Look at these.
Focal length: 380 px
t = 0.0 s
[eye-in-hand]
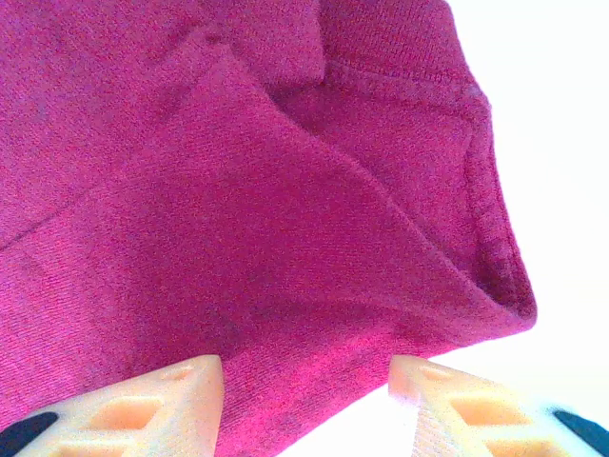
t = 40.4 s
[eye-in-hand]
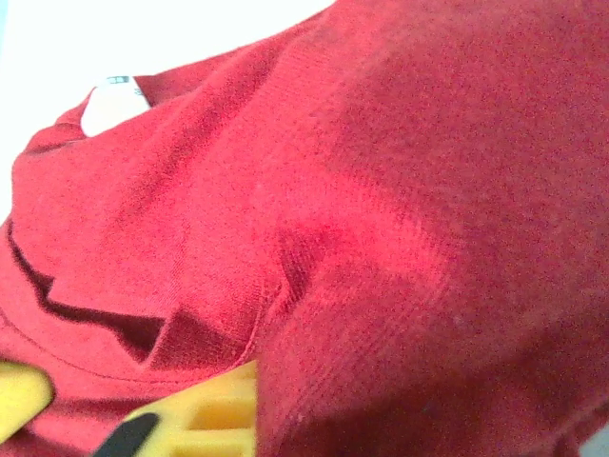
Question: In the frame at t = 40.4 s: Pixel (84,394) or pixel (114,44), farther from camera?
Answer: pixel (114,44)

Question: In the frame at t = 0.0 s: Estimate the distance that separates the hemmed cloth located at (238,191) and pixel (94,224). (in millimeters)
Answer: 37 mm

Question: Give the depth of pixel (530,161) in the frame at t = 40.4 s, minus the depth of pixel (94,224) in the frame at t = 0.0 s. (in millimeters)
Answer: -23 mm

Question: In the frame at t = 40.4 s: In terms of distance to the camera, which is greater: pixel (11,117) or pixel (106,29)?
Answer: pixel (11,117)

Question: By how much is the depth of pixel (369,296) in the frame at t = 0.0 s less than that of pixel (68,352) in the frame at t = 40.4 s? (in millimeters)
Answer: 27 mm

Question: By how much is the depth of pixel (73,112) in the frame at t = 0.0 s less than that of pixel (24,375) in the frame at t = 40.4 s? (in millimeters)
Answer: 42 mm

